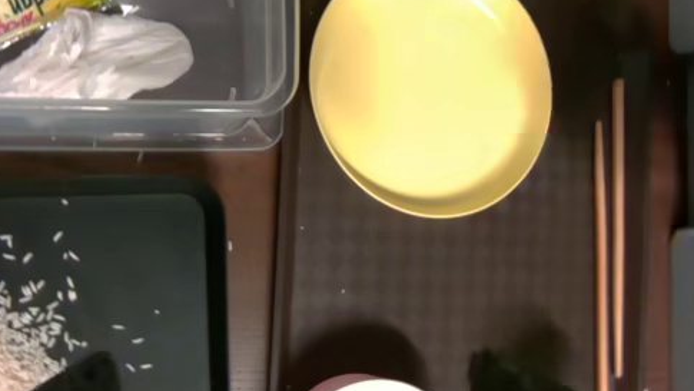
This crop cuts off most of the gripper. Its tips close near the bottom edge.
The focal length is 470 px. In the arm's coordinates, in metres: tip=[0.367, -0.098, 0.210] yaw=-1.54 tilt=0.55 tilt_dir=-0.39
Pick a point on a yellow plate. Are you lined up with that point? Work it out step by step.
Yellow plate: at (432, 79)
Where the gripper would land: (210, 273)
Error right in the image: about 0.158 m
Error up in the image: about 0.139 m
Image right, in the arm's axes = (cos(yaw), sin(yaw)) = (cos(-1.54), sin(-1.54)) = (0.031, -1.000)
Image up, in the arm's axes = (-sin(yaw), cos(yaw)) = (1.000, 0.031)
Move = error right * image right + error up * image up = 0.158 * (0.031, -1.000) + 0.139 * (1.000, 0.031) = (0.144, -0.154) m
Target = tip + move = (0.367, -0.098) + (0.144, -0.154) = (0.511, -0.252) m
Distance to move = sqrt(0.144^2 + (-0.154)^2) = 0.211 m
Lined up (within 0.02 m)? 0.211 >= 0.02, so no
